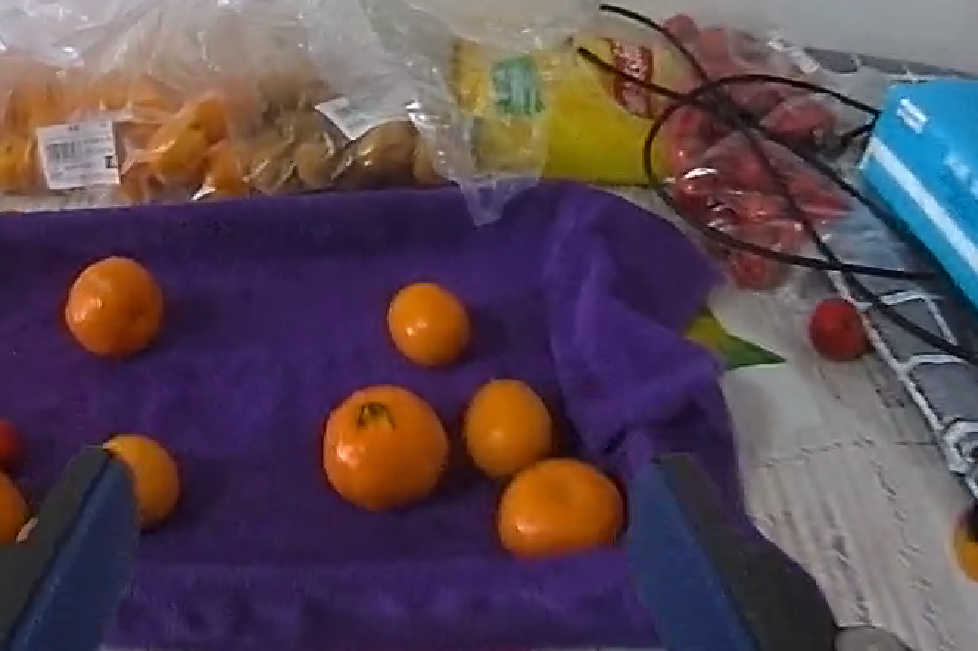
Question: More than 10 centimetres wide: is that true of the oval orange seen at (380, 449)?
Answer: Nope.

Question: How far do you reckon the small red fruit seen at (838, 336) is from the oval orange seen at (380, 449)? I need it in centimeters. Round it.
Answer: Estimated: 21 centimetres.

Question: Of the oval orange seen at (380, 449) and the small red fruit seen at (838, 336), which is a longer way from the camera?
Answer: Farther: the small red fruit

